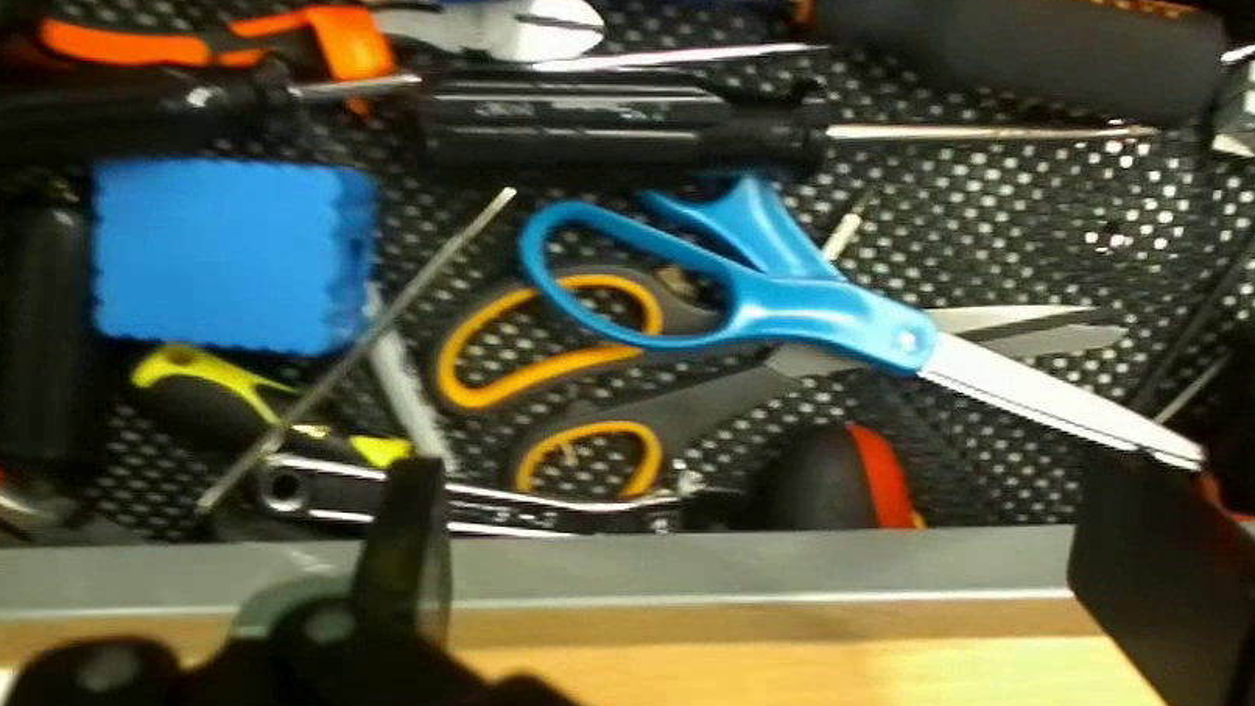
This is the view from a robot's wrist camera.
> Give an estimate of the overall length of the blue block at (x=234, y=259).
Roughly 71 millimetres.
